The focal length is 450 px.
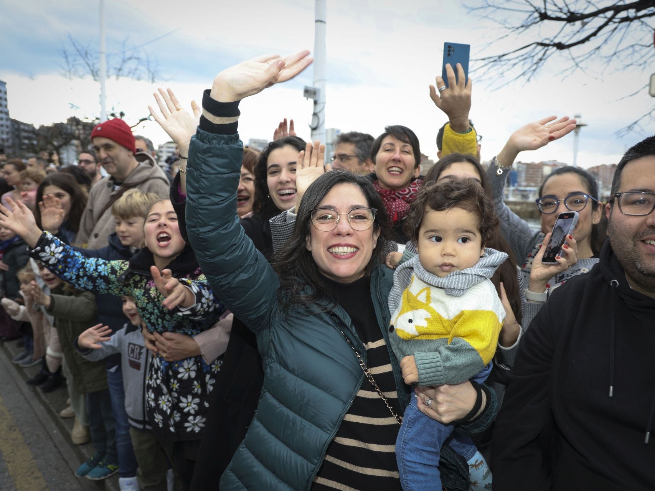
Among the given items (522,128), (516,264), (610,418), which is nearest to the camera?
(610,418)

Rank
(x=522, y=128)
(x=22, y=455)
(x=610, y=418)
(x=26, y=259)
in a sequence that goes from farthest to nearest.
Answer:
(x=26, y=259), (x=22, y=455), (x=522, y=128), (x=610, y=418)

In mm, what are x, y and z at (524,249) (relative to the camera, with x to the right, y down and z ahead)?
(1330, 29, 3088)

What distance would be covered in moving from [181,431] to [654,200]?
8.15 feet

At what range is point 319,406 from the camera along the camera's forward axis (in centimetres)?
173

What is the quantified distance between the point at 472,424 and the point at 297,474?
739 mm

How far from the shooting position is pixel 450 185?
1.86 m

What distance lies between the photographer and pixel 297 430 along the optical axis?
5.71 feet

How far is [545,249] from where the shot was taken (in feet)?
7.32

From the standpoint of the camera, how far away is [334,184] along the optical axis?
198cm

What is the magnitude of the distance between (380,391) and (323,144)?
4.76 ft

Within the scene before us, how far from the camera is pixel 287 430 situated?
1767 mm

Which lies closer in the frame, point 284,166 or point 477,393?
point 477,393

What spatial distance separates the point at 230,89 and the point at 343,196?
2.07 feet

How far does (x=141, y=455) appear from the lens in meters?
3.01

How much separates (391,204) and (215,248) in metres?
1.81

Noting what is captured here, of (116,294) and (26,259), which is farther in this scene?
(26,259)

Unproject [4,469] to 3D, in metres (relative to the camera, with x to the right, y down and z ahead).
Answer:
(-2.69, 1.87, 3.70)

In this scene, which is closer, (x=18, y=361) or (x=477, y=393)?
(x=477, y=393)

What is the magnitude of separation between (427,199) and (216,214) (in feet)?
2.86

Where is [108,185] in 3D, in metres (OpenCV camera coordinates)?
(-2.08, -0.57, 4.25)

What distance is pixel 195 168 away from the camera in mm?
1680

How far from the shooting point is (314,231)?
1.94 metres
